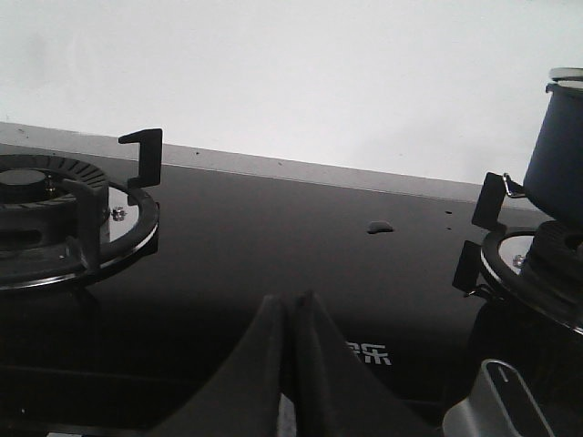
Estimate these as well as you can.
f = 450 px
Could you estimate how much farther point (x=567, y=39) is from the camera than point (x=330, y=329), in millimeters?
~442 millimetres.
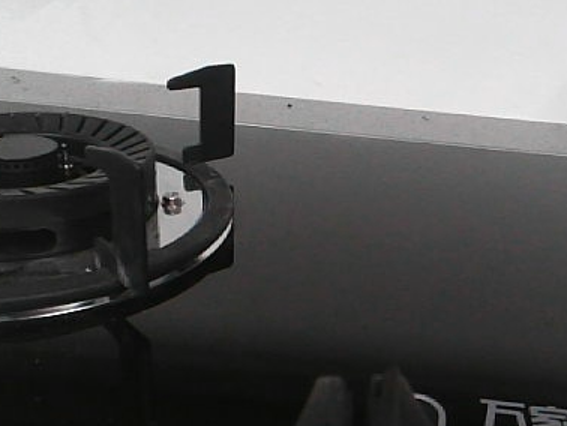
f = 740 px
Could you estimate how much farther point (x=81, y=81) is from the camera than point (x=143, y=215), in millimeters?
~306 millimetres.
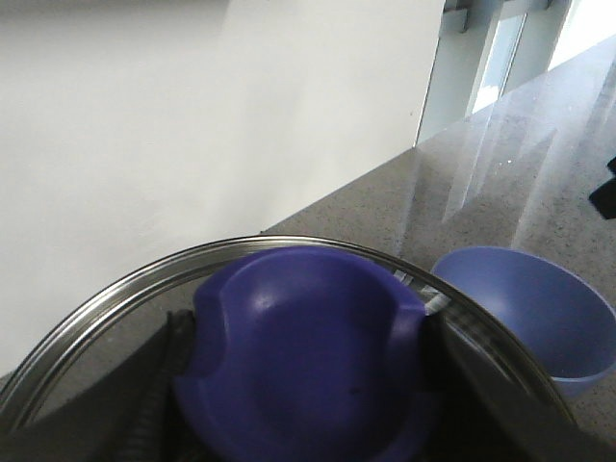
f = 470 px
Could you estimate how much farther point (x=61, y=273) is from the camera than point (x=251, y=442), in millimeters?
~266 millimetres.
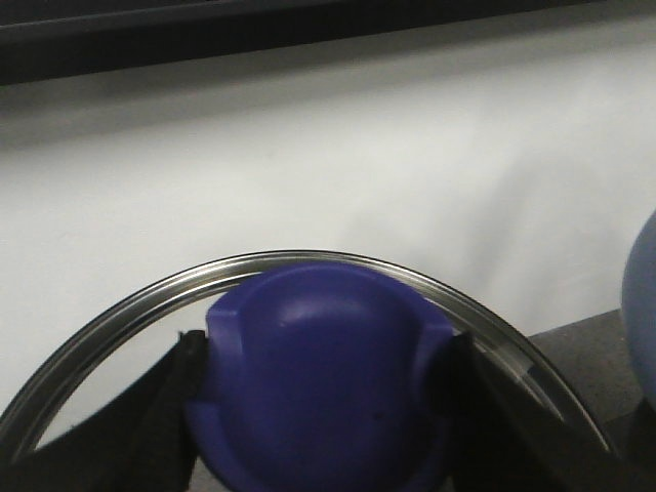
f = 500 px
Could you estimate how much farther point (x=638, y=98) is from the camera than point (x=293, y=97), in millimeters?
~87 millimetres.
